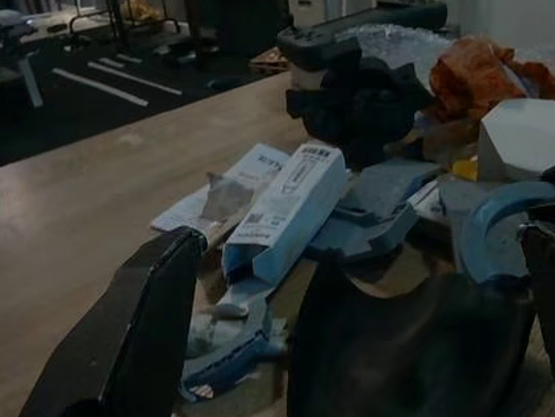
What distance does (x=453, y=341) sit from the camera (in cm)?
24.6

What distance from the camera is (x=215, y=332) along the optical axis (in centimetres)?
27.2

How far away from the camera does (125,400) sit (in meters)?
0.072

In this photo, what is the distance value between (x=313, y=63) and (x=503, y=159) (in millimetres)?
190

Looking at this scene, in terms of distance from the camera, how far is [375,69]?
42.9cm

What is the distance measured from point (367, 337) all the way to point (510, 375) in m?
0.064

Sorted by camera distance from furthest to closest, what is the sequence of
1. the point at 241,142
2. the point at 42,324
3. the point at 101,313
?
the point at 241,142 → the point at 42,324 → the point at 101,313

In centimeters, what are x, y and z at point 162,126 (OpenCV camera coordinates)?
(-12.0, -8.6, 57.4)

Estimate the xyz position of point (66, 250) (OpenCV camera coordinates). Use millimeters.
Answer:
(-140, 27, 374)

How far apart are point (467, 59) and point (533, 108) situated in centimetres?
6.7

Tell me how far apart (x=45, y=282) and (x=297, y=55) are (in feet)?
0.978

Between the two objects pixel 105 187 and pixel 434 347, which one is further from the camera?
pixel 105 187

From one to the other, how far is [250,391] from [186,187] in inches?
8.93

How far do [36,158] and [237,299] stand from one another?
0.325 metres

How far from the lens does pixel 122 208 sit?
1.379 feet

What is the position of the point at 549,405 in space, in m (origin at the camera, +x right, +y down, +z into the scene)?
(0.113, 0.082, 0.220)

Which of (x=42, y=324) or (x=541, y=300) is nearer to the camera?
(x=541, y=300)

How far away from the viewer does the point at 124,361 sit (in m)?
0.073

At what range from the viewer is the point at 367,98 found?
0.425 meters

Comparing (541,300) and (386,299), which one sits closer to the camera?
(541,300)

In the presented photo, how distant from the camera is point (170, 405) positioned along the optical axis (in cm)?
8.9

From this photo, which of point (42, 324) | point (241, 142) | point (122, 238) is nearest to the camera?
point (42, 324)

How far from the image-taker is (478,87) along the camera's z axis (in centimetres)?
39.0
